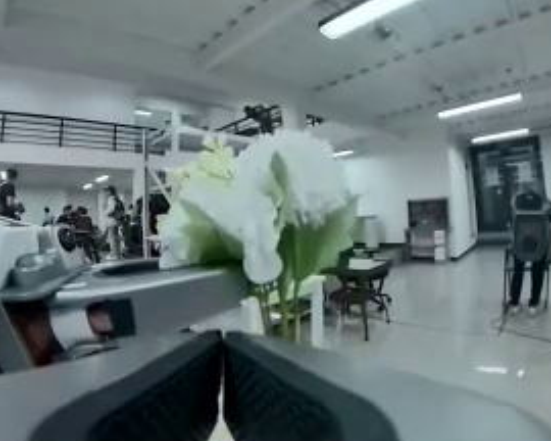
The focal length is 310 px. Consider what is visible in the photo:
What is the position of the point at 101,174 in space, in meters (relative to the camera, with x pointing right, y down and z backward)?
(-4.576, -1.143, -7.237)

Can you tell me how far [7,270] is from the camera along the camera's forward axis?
132 millimetres

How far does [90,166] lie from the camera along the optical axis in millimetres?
6896

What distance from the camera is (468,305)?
3.47 meters

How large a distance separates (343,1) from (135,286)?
9.744 feet

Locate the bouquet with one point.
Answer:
[264,201]

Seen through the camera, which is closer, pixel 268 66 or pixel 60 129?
pixel 268 66

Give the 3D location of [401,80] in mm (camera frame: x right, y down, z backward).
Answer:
(1864, -1953, -4112)

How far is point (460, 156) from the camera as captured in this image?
19.480ft

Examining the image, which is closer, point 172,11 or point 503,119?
point 172,11

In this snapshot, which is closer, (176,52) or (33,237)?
(33,237)

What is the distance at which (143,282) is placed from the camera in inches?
6.20

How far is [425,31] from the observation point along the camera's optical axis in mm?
2858

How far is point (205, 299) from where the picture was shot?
0.563 ft

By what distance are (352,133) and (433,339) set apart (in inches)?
155.13

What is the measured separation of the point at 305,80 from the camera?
406.4 centimetres

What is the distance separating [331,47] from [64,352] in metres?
3.72

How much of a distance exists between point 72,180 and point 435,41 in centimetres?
811.9
